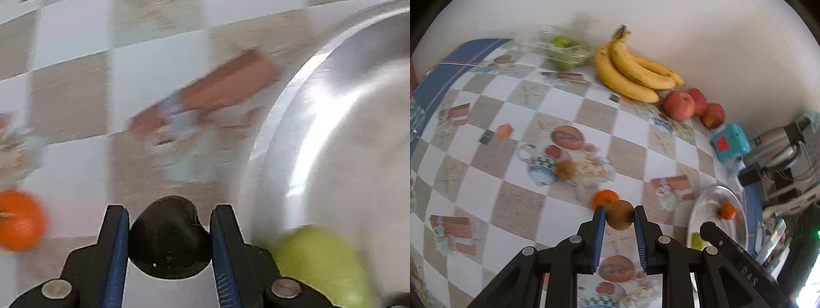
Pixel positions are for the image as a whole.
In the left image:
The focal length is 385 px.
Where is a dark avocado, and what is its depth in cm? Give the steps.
Location: (169, 243)
Opposite edges: (149, 204), (184, 278)
Size in the image = √((184 - 149)² + (278 - 204)²) = 82 px
Physical size ≈ 2.6 cm
Distance = focal length · physical size / size in the image = 385 · 2.6 / 82 = 12.2 cm
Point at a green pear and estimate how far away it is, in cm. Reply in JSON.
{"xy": [327, 274], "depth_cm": 13.1}
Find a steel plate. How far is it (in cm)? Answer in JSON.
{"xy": [298, 88], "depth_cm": 17.3}
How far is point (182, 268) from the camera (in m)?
0.11
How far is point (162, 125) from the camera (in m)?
0.22
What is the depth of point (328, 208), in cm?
17.2
